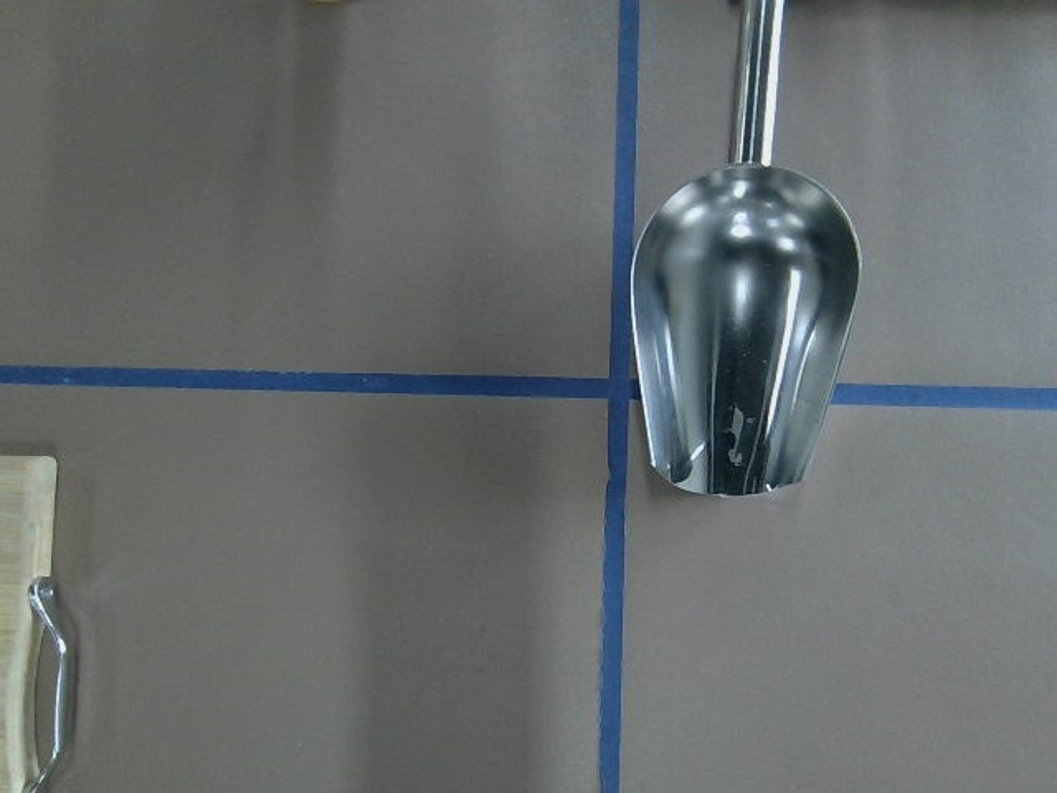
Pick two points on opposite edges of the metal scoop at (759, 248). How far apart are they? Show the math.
Actual size ≈ 9.3 cm
Opposite edges: (636, 248), (857, 248)
Size in the image = 857 − 636 = 221 px
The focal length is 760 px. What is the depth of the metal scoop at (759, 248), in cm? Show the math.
Distance = focal length × actual size ÷ size in the image = 760 × 9.3 ÷ 221 = 32.0 cm
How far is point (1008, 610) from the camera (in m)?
0.349
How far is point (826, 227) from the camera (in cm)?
32.5
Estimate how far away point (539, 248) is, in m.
0.381
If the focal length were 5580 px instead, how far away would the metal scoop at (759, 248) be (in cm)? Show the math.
Distance = focal length × actual size ÷ size in the image = 5580 × 9.3 ÷ 221 = 234.8 cm
